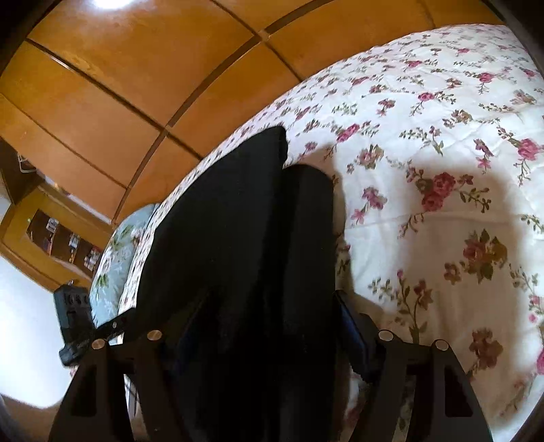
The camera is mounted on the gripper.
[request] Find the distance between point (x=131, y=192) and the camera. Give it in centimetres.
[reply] 74.7
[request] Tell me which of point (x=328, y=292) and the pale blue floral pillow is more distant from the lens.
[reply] pale blue floral pillow
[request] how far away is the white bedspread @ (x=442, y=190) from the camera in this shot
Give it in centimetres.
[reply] 9.0
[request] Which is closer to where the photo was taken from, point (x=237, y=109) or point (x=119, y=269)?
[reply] point (x=237, y=109)
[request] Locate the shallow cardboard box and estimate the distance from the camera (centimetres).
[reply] Shallow cardboard box not found.
